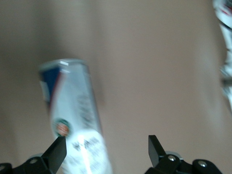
**Do I correct left or right to get aligned with the can @ (74, 119)?**
Left.

**Determine if the end effector, advanced 40 millimetres along its pointing direction, would still be short of the can @ (74, 119). True or false?**
False.

